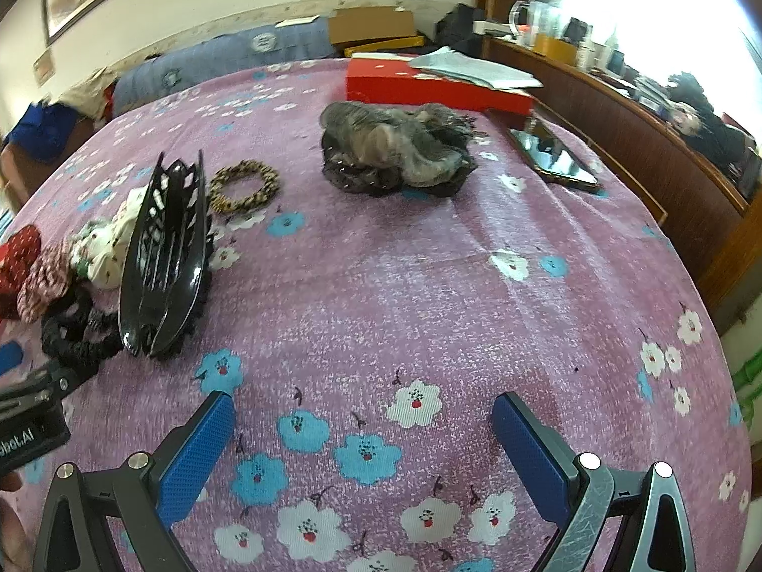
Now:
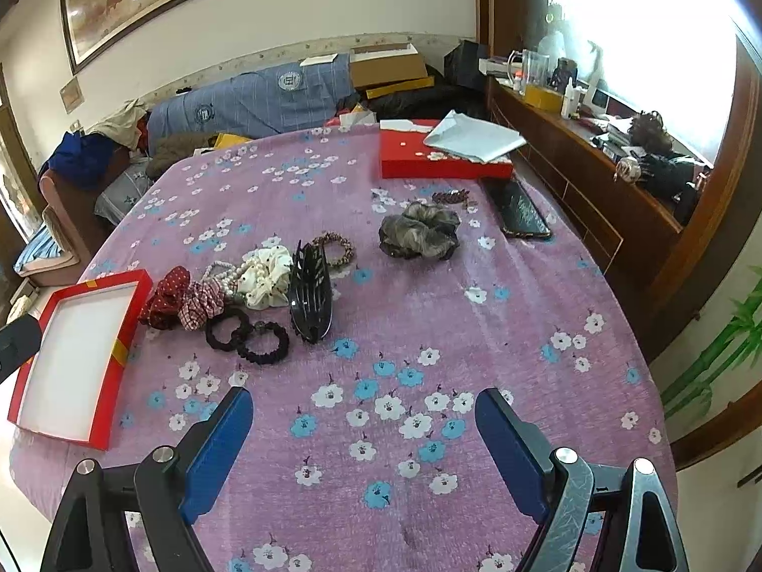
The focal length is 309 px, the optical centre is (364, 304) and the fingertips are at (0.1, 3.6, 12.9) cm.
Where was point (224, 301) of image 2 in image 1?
[69, 275]
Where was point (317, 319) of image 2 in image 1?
[162, 308]
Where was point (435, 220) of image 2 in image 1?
[428, 123]
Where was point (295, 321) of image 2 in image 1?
[120, 311]
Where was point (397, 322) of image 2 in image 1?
[342, 318]
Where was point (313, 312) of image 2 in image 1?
[158, 293]
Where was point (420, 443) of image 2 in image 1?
out of view
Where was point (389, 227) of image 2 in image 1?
[340, 124]
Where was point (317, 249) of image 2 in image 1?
[195, 170]
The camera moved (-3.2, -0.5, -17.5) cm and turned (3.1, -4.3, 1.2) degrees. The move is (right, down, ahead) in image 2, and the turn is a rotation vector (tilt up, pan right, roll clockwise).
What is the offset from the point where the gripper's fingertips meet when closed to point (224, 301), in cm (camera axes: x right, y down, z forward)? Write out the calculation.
Same point in image 1: (69, 275)
Lens distortion: too large to triangulate
Estimated depth ≈ 32.9 cm
Right of the camera ≈ -16.2 cm
Down from the camera ≈ -0.4 cm
From the fingertips = (right, down, depth) - fingertips = (-16.2, -0.4, 32.9) - (0.1, 3.6, 12.9) = (-16.3, -4.0, 20.0) cm
Would closing now pinch that exact spot? no
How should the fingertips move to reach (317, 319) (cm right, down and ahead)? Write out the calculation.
Same point in image 1: (162, 308)
Lens distortion: too large to triangulate
Estimated depth ≈ 29.0 cm
Right of the camera = (x - centre x) · depth / focal length = (317 - 364) · 29.0 / 309 = -4.4 cm
Down from the camera = (y - centre y) · depth / focal length = (319 - 304) · 29.0 / 309 = 1.4 cm
From the fingertips = (right, down, depth) - fingertips = (-4.4, 1.4, 29.0) - (0.1, 3.6, 12.9) = (-4.5, -2.2, 16.1) cm
Would closing now pinch that exact spot? no
